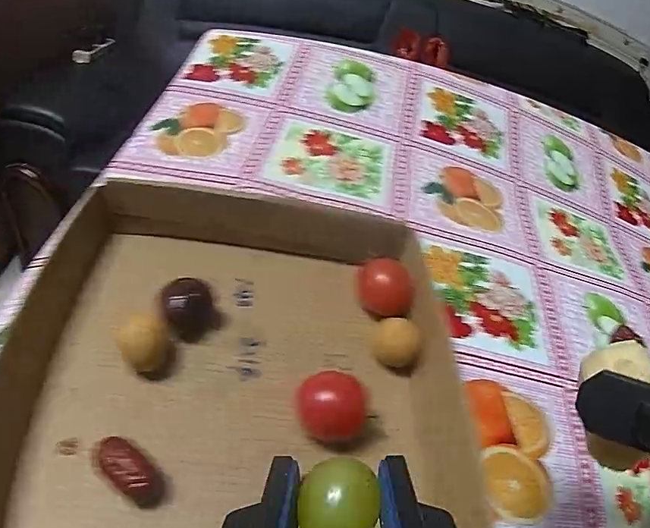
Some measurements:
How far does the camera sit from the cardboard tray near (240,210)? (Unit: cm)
About 28.6 cm.

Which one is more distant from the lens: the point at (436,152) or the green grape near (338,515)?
It would be the point at (436,152).

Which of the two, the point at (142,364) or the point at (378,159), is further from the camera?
The point at (378,159), it's more distant.

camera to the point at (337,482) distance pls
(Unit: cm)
Looks like 10.6 cm.

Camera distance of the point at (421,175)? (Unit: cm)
I'd say 41.5 cm.

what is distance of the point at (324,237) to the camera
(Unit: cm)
Depth: 29.9 cm.

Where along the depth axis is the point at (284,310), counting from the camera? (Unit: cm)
The point at (284,310) sits about 26.4 cm away.

